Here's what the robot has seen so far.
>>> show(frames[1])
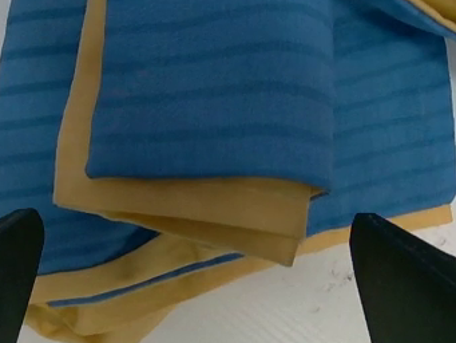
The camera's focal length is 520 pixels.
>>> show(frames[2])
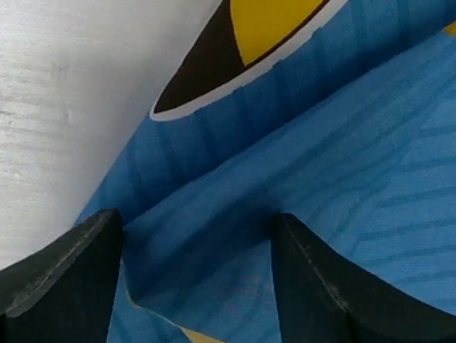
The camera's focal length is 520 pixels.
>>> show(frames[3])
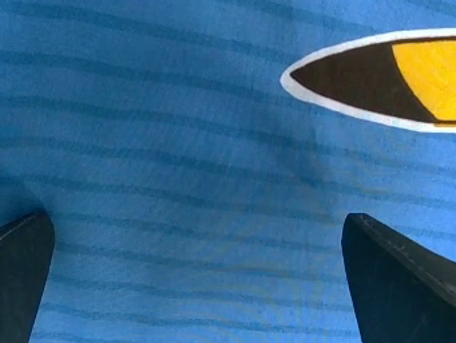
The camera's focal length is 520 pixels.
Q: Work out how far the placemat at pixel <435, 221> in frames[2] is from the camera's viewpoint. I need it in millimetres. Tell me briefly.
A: Its depth is about 179 millimetres.
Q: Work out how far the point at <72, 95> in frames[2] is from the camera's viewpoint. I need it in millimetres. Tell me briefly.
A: Roughly 145 millimetres.
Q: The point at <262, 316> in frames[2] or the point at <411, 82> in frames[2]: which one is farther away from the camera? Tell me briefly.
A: The point at <262, 316> in frames[2] is farther.
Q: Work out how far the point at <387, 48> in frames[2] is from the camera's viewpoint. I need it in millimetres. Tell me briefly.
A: Close to 140 millimetres.
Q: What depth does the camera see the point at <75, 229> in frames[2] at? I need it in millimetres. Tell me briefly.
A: Somewhere near 126 millimetres.
